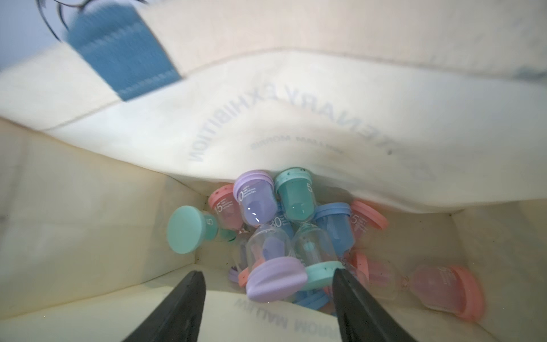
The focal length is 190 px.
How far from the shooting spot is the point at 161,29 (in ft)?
0.281

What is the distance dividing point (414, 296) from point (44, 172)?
0.324 meters

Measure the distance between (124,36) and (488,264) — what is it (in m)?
0.299

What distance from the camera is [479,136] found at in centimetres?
8.2

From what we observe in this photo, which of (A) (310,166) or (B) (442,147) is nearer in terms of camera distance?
(B) (442,147)

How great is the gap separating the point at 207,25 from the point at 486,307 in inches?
11.04

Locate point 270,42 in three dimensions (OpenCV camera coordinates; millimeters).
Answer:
(1, -53, 85)

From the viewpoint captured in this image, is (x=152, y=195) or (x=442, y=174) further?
(x=152, y=195)

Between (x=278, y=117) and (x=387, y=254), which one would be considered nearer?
(x=278, y=117)

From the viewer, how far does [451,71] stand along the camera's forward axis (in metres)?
0.067

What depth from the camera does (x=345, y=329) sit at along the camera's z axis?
83 millimetres

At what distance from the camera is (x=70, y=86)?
0.100m

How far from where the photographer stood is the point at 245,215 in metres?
0.177

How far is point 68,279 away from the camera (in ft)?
0.449

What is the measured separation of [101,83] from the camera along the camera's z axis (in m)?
0.102

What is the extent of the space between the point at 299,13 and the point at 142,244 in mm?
233

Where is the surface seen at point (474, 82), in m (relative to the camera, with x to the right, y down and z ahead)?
(0.072, -0.028, 0.066)

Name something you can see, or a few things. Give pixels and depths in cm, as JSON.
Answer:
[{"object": "purple hourglass", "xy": [255, 204], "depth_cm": 17.6}]
